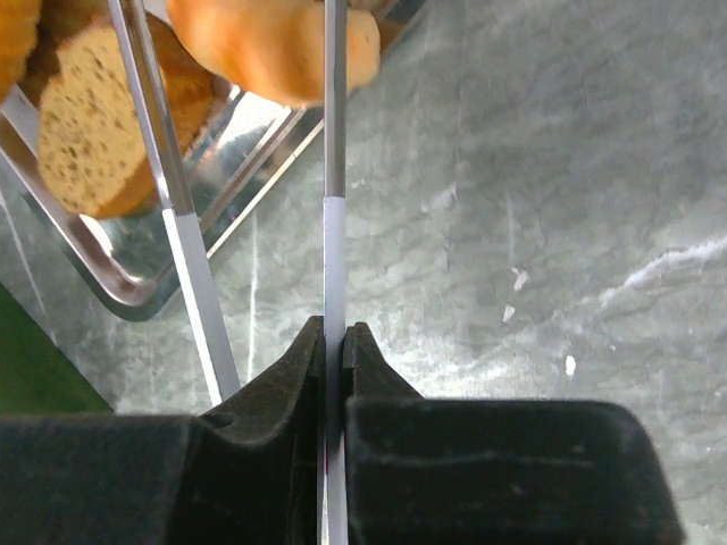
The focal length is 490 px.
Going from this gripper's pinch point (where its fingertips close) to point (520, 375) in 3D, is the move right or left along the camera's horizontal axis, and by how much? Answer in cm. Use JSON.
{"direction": "right", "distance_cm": 7.3}

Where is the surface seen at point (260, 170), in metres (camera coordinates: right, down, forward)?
(-0.049, -0.048, 0.232)

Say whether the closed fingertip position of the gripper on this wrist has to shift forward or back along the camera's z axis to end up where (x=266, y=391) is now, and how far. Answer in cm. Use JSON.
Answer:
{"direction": "back", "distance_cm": 5.9}

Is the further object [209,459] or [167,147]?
[167,147]

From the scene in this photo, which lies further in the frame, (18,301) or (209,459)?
(18,301)

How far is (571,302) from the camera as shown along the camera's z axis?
0.192 meters

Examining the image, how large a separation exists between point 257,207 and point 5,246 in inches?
8.86

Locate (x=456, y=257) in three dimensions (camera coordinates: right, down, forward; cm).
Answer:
(3.9, -0.6, 20.7)

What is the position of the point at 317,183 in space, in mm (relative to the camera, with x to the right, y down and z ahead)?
(-21, -41, 224)

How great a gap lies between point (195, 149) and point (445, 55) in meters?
0.133

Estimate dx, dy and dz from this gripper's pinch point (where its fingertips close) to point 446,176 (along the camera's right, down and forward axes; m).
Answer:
(0.040, -0.057, 0.050)

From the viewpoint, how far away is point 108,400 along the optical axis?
0.340 m

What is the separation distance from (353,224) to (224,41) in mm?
90

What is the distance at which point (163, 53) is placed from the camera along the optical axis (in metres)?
0.220

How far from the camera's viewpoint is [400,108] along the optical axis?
19.9 centimetres

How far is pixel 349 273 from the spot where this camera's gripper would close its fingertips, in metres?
0.083

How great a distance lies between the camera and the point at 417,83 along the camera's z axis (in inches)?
7.64

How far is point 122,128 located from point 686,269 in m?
0.246

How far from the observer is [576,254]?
0.186 meters

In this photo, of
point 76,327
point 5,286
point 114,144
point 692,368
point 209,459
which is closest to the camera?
point 209,459

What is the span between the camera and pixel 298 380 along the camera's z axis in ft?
0.312

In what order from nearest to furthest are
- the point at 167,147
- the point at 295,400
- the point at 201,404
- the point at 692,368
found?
the point at 295,400 < the point at 167,147 < the point at 692,368 < the point at 201,404

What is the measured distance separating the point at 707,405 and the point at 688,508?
0.150ft

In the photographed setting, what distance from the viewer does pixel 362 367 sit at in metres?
0.103

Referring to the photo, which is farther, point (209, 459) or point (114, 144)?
point (114, 144)

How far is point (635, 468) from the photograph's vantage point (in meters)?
0.032

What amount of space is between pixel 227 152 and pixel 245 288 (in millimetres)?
70
